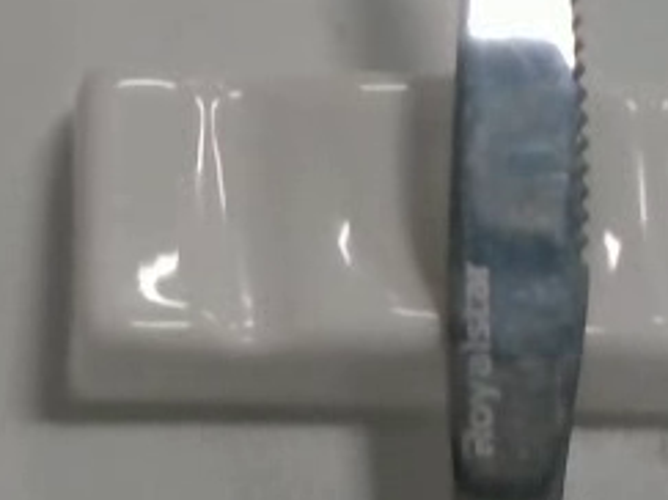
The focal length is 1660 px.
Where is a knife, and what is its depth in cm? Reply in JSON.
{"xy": [518, 278], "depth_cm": 20.9}
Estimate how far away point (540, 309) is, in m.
0.21
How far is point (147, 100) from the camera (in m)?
0.22
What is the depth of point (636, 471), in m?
0.23
